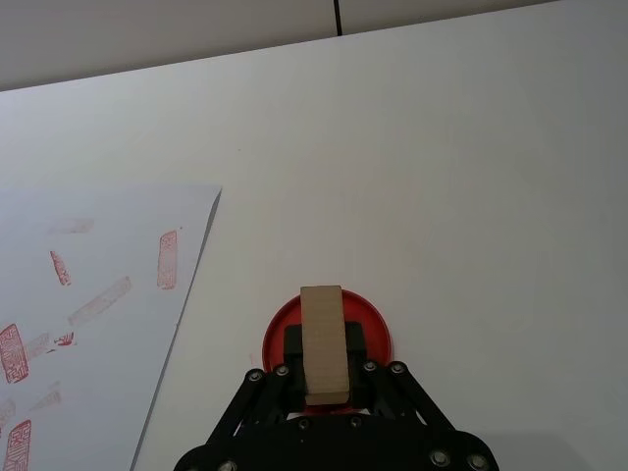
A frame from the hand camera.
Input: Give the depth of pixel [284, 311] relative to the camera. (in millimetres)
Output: roughly 205 mm
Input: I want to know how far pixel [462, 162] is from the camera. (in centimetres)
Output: roughly 25.2 cm
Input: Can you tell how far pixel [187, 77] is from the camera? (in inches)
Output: roughly 14.1 in
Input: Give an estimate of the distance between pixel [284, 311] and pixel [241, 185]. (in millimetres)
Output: roughly 107 mm
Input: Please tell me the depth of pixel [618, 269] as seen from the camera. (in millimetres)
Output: roughly 197 mm
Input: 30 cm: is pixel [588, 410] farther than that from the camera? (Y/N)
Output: N
